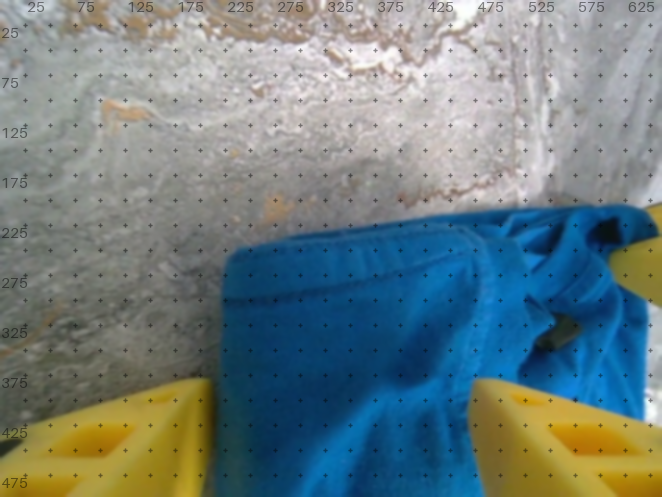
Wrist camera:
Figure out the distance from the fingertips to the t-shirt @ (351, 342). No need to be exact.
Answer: 16 mm
